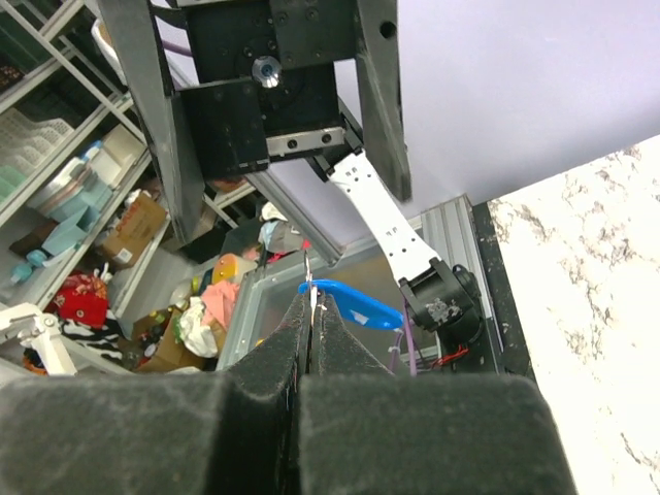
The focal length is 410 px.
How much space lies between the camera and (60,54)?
6.774 feet

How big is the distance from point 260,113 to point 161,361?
2015 mm

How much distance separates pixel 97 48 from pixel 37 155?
2.205 feet

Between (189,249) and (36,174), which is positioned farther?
(189,249)

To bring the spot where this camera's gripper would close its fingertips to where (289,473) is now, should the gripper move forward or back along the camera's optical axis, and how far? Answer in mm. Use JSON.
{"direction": "back", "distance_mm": 83}

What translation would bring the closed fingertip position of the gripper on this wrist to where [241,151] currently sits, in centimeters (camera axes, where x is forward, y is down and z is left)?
(7.1, -7.3, 4.4)

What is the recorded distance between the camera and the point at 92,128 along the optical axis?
2.216 metres

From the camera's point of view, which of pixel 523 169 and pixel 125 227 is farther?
pixel 125 227

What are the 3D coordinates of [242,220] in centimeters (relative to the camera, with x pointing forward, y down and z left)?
(280.4, -20.5, 62.2)

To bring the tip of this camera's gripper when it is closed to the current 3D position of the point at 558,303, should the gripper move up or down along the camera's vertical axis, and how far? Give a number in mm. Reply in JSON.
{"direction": "down", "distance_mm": 53}

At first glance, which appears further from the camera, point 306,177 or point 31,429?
point 306,177

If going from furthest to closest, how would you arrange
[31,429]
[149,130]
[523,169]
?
[523,169] → [149,130] → [31,429]

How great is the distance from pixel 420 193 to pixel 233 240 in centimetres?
203.5

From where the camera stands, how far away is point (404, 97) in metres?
0.647

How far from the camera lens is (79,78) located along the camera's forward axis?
7.052 ft

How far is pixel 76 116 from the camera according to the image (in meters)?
2.348

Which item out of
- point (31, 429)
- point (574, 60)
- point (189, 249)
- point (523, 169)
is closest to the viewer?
point (31, 429)

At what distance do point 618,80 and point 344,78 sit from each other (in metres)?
0.412

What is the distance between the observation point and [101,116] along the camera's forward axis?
89.81 inches

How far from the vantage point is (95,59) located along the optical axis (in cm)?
222.3

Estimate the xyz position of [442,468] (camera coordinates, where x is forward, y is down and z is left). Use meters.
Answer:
(0.029, 0.016, -0.008)

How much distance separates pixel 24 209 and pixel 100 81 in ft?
2.689

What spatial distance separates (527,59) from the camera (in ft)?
1.927

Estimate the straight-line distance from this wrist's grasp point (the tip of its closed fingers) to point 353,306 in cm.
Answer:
1.4

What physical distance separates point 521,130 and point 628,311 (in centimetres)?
33.4

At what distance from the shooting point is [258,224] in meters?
2.668

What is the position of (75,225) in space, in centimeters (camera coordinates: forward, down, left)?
(189.8, -11.6, 121.7)
